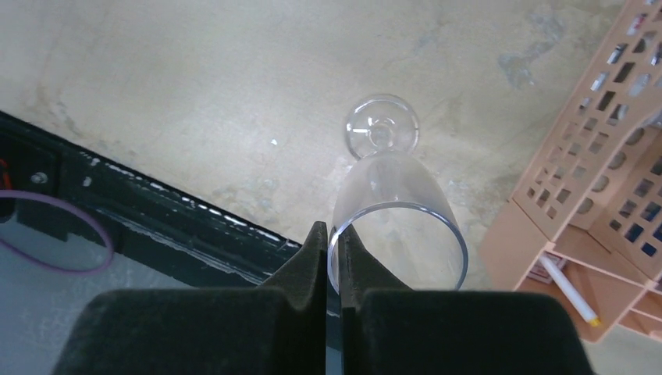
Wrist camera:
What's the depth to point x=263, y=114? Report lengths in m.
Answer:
0.331 metres
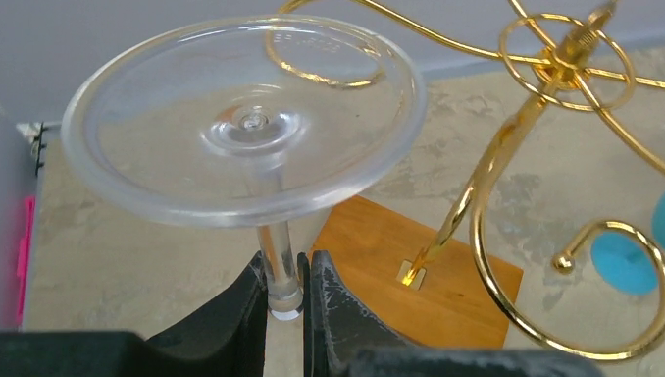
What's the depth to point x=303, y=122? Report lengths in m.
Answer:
0.114 metres
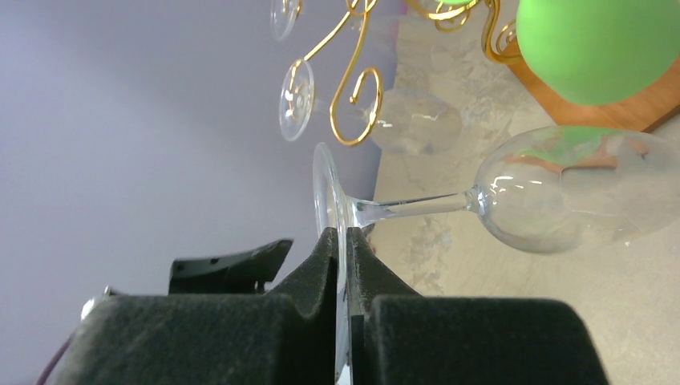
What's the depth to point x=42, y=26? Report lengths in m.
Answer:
0.488 metres
